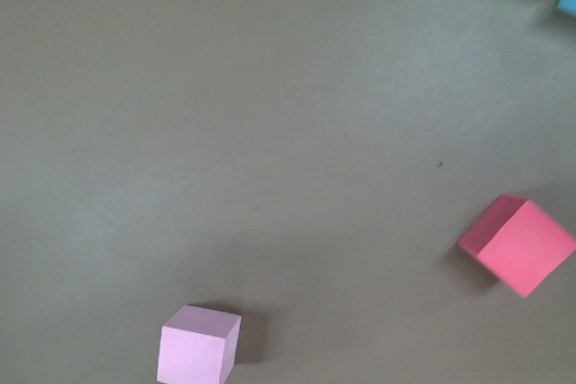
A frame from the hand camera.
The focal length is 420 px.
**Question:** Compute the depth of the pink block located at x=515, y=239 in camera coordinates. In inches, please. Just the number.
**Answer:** 13.7

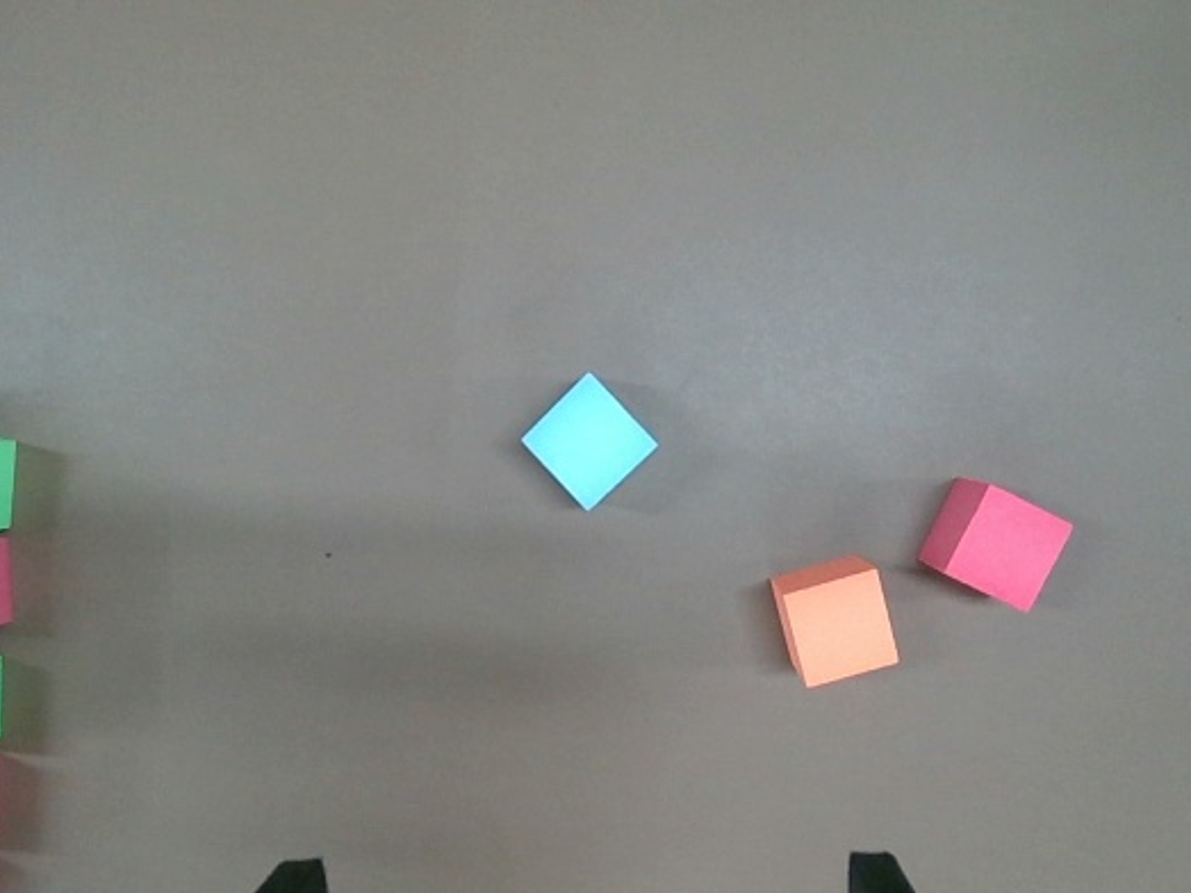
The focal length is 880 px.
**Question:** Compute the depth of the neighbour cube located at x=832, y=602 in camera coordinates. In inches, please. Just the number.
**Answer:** 21.4

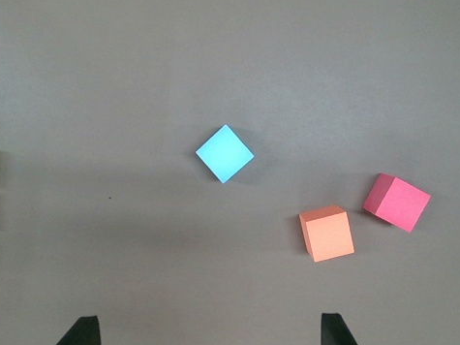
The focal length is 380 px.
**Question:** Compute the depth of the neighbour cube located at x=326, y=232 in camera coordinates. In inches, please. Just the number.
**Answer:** 21.3

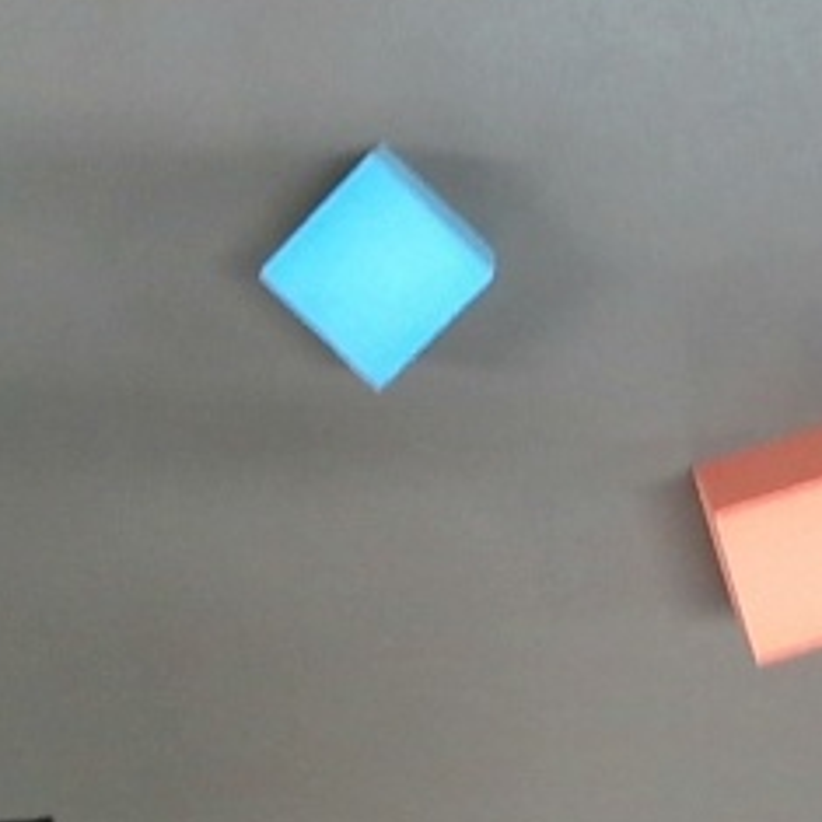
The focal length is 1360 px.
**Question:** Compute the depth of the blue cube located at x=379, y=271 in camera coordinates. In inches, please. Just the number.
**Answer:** 18.7

